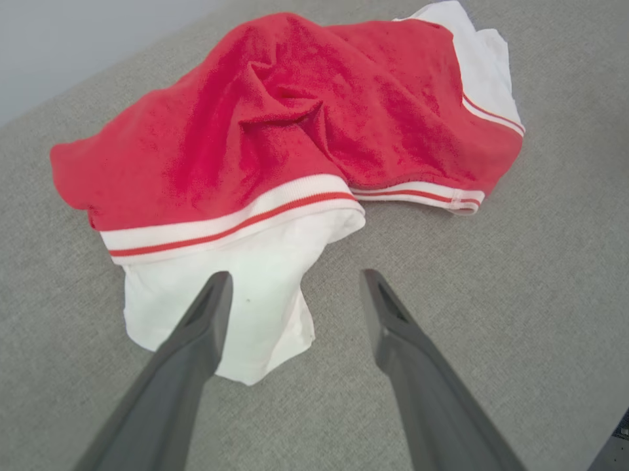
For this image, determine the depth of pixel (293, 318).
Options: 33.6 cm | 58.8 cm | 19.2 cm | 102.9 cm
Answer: 19.2 cm
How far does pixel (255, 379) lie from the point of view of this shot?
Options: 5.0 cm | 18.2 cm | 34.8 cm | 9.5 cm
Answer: 18.2 cm
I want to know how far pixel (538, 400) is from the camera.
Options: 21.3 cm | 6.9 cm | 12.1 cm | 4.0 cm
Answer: 21.3 cm
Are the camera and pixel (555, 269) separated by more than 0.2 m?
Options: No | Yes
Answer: Yes
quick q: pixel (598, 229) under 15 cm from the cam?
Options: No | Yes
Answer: No
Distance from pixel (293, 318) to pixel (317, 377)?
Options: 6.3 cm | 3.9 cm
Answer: 3.9 cm
